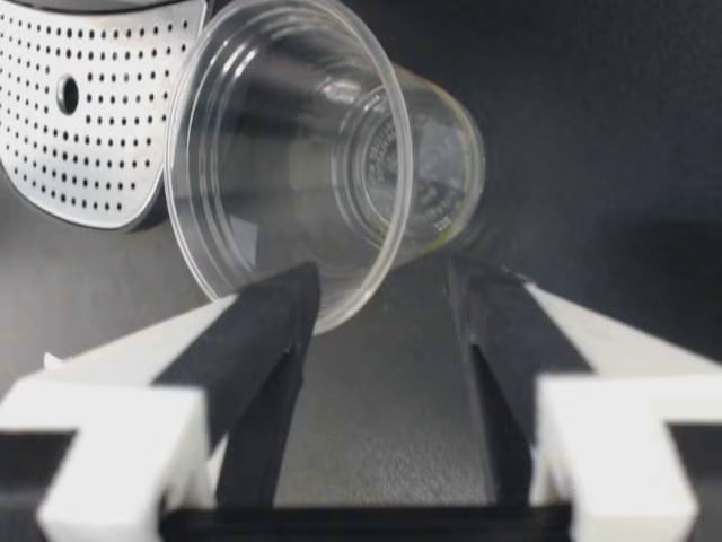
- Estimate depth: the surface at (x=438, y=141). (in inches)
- approx. 8.8 inches
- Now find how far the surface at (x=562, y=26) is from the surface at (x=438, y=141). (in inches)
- approx. 1.9 inches
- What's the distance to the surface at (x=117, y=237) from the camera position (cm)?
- approx. 35.1 centimeters
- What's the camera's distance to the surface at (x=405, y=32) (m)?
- approx. 0.243 meters
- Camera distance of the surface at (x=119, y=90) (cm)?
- approx. 30.2 centimeters
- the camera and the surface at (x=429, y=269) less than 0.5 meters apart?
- yes
